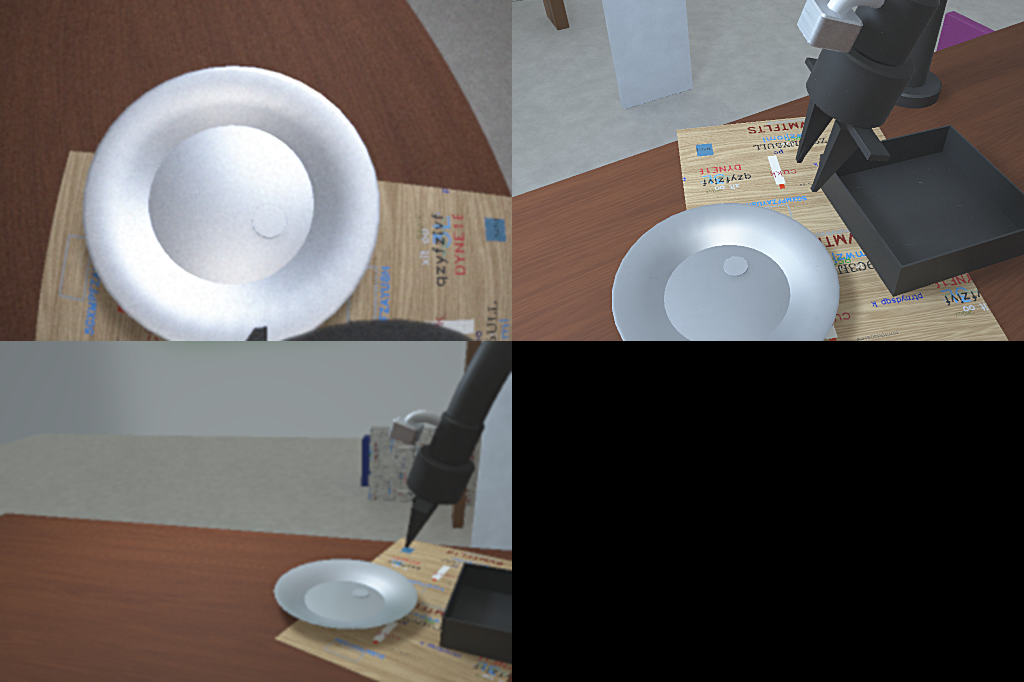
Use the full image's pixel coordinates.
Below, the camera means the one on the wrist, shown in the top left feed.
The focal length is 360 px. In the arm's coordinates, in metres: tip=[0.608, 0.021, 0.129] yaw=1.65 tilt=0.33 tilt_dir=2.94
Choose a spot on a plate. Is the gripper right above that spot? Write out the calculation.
Plate: at (208, 196)
Going straight down, the gripper lands at: (283, 321)
Gap right in the image: about -0.047 m
Gap up in the image: about 0.088 m
Image right, in the arm's axes = (cos(yaw), sin(yaw)) = (cos(1.65), sin(1.65)) = (-0.079, 0.997)
Image up, in the arm's axes = (-sin(yaw), cos(yaw)) = (-0.997, -0.079)
Move = gap right * image right + gap up * image up = -0.047 * (-0.079, 0.997) + 0.088 * (-0.997, -0.079) = (-0.084, -0.054) m
Goal = tip + move = (0.608, 0.021) + (-0.084, -0.054) = (0.524, -0.033) m
Distance to move = sqrt((-0.084)^2 + (-0.054)^2) = 0.100 m
Lined up (within 0.02 m)? 0.100 >= 0.02, so no
